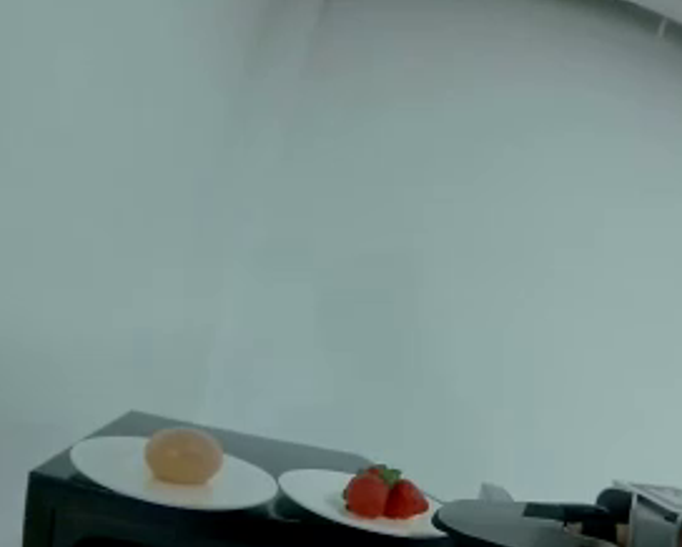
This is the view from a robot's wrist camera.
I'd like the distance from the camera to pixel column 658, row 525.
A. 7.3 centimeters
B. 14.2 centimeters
B
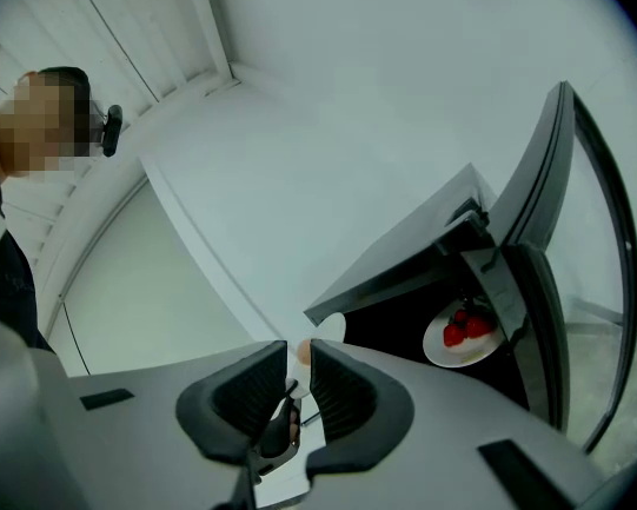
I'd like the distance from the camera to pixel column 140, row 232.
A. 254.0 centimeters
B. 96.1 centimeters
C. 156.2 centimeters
B
